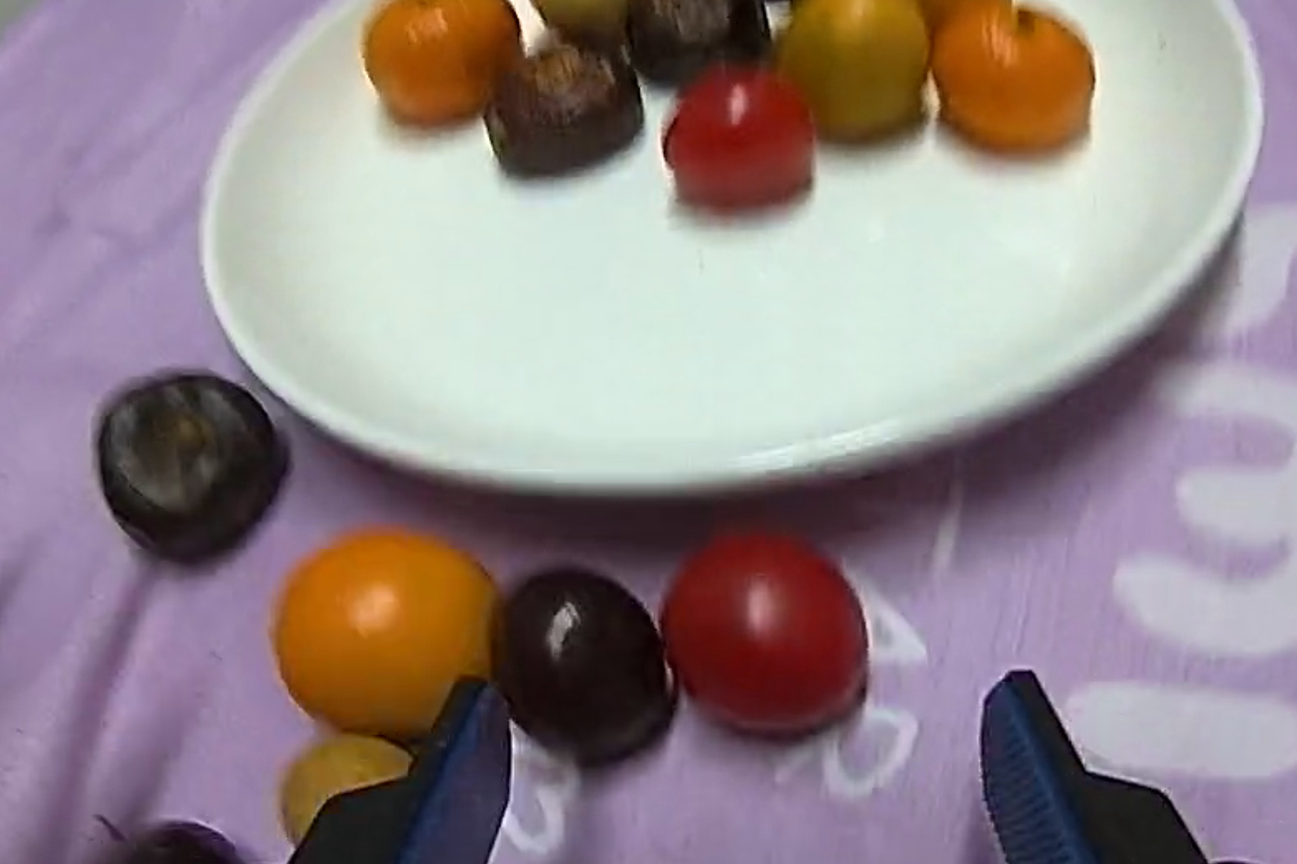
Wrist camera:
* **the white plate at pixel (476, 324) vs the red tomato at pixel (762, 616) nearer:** The red tomato.
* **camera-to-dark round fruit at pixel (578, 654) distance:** 15.1 cm.
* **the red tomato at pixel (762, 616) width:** 3.0 cm.
